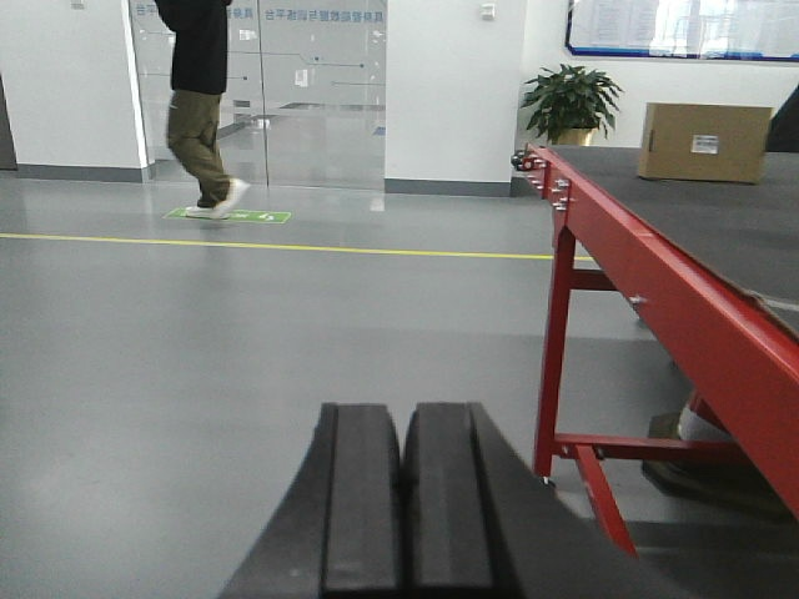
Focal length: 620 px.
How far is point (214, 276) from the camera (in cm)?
288.9
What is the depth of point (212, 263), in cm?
306.1
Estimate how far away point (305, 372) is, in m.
2.04
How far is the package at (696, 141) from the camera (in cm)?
116.4
